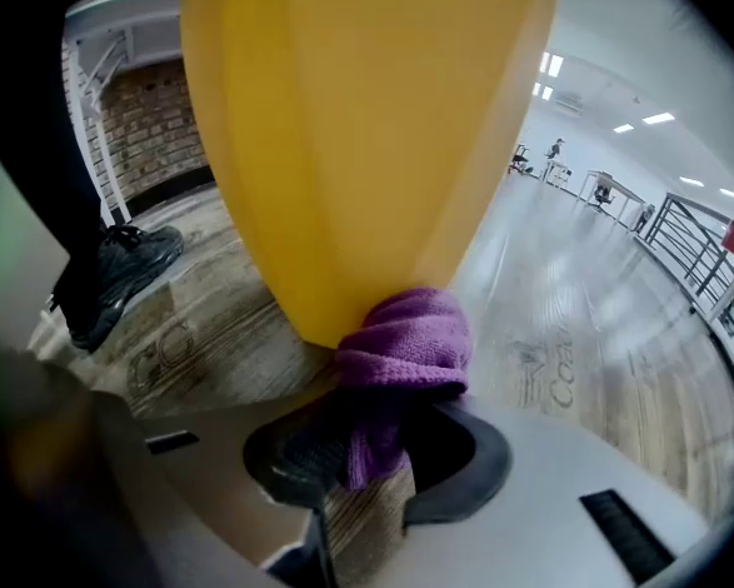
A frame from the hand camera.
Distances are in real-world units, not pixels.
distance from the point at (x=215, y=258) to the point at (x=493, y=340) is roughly 16.7 in
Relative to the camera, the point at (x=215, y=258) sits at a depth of 10.9 in.
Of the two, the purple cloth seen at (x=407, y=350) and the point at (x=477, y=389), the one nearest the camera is the purple cloth seen at (x=407, y=350).
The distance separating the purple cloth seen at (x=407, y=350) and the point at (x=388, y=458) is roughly 2.5 in.
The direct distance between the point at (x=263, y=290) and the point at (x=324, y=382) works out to 5.7 in.
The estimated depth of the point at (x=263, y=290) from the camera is 8.9 in.
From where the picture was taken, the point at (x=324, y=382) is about 5.9 in away.
